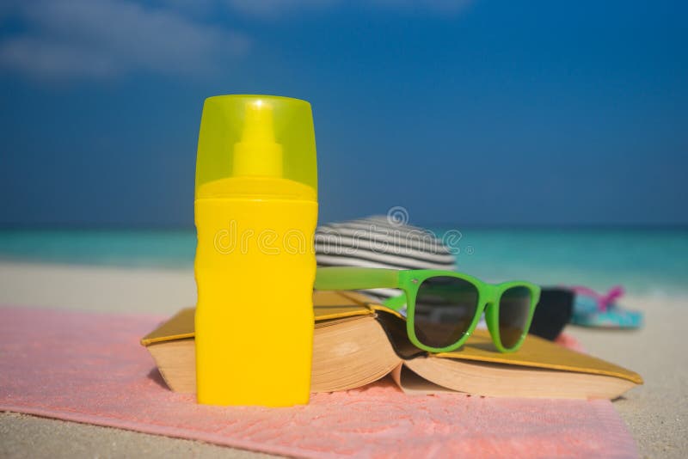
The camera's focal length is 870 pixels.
I need the length of the bottle nozzle located at [258, 143]. Around 4.3 centimetres, longest side.
Does the bottle nozzle located at [258, 143] surpass 6 centimetres in width? Reply YES or NO. NO
Can you estimate how wide the green pump cap located at [255, 146] actually is? Just about 6.6 centimetres.
length the open book located at [389, 350] please About 30.8 centimetres, I think.
Depth estimate for the open book located at [389, 350], please. 52.5 centimetres, roughly.
